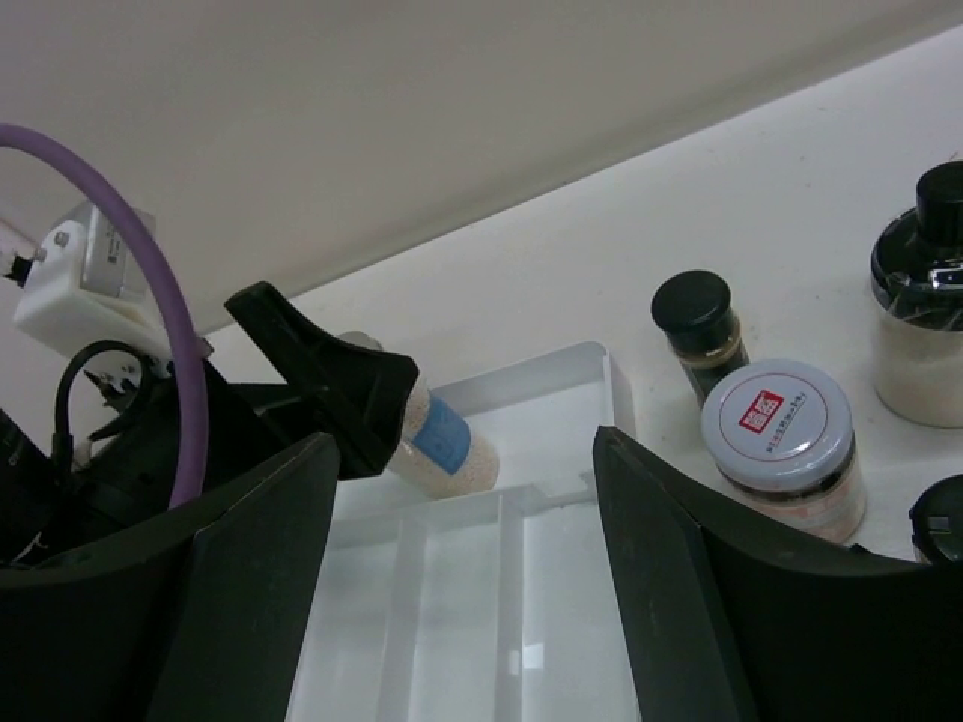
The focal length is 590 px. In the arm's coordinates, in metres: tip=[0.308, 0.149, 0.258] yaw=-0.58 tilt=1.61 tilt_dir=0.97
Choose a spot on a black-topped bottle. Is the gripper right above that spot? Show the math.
Black-topped bottle: pixel (694, 315)
Where the gripper would land: (716, 668)
Offset right in the image ≈ 0.053 m (measured in the arm's xy plane; from this camera angle, the point appears left of the landing spot)
Offset up in the image ≈ 0.134 m
Image right, in the arm's axes = (cos(yaw), sin(yaw)) = (cos(-0.58), sin(-0.58)) = (0.836, -0.548)
Image up, in the arm's axes = (-sin(yaw), cos(yaw)) = (0.548, 0.836)
Move = offset right × image right + offset up × image up = 0.053 × (0.836, -0.548) + 0.134 × (0.548, 0.836) = (0.118, 0.083) m
New position = tip + move = (0.308, 0.149) + (0.118, 0.083) = (0.426, 0.232) m
Length of the move = √(0.118² + 0.083²) = 0.144 m
Lined up (within 0.02 m)? 0.144 ≥ 0.02, so no
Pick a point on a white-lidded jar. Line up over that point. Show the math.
White-lidded jar: pixel (777, 420)
Where the gripper would land: (716, 668)
Offset right in the image ≈ 0.069 m
Offset up in the image ≈ 0.069 m
Image right, in the arm's axes = (cos(yaw), sin(yaw)) = (cos(-0.58), sin(-0.58)) = (0.836, -0.548)
Image up, in the arm's axes = (-sin(yaw), cos(yaw)) = (0.548, 0.836)
Move = offset right × image right + offset up × image up = 0.069 × (0.836, -0.548) + 0.069 × (0.548, 0.836) = (0.095, 0.020) m
New position = tip + move = (0.308, 0.149) + (0.095, 0.020) = (0.403, 0.169) m
Length of the move = √(0.095² + 0.020²) = 0.097 m
Lined up before moving (within 0.02 m)? 0.097 ≥ 0.02, so no
